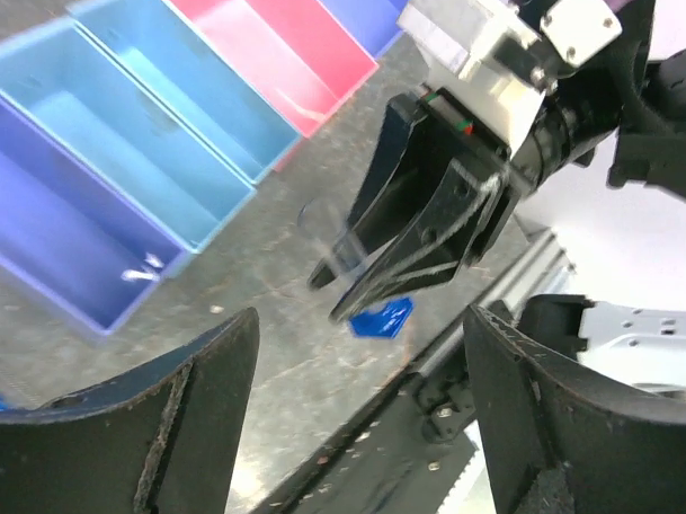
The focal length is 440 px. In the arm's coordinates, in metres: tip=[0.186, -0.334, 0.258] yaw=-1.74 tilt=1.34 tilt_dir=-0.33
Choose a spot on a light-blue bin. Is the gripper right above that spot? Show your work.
Light-blue bin: pixel (55, 73)
Spot straight below the gripper: (185, 395)
Gap right in the image ≈ -0.136 m
Gap up in the image ≈ 0.214 m
Image right, in the arm's axes = (cos(yaw), sin(yaw)) = (cos(-1.74), sin(-1.74)) = (-0.168, -0.986)
Image up, in the arm's axes = (-sin(yaw), cos(yaw)) = (0.986, -0.168)
Move = gap right × image right + gap up × image up = -0.136 × (-0.168, -0.986) + 0.214 × (0.986, -0.168) = (0.234, 0.098) m
New position = tip + move = (0.186, -0.334) + (0.234, 0.098) = (0.420, -0.236) m
Distance to move = √(0.234² + 0.098²) = 0.254 m
Lined up (within 0.02 m)? 0.254 ≥ 0.02, so no
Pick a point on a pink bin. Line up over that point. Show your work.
Pink bin: pixel (283, 42)
Spot straight below the gripper: (185, 395)
Gap right in the image ≈ 0.041 m
Gap up in the image ≈ 0.385 m
Image right, in the arm's axes = (cos(yaw), sin(yaw)) = (cos(-1.74), sin(-1.74)) = (-0.168, -0.986)
Image up, in the arm's axes = (-sin(yaw), cos(yaw)) = (0.986, -0.168)
Move = gap right × image right + gap up × image up = 0.041 × (-0.168, -0.986) + 0.385 × (0.986, -0.168) = (0.373, -0.105) m
New position = tip + move = (0.186, -0.334) + (0.373, -0.105) = (0.559, -0.439) m
Distance to move = √(0.373² + (-0.105)²) = 0.387 m
Lined up to begin with (within 0.02 m)? 0.387 ≥ 0.02, so no
